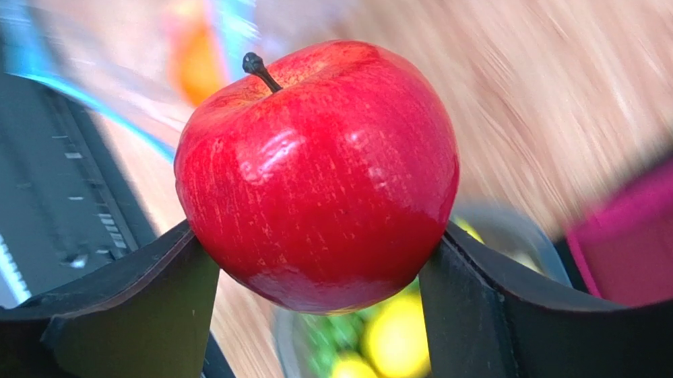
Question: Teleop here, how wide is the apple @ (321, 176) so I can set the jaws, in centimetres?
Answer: 7.0 centimetres

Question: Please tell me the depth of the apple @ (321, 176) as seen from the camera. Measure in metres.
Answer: 0.093 metres

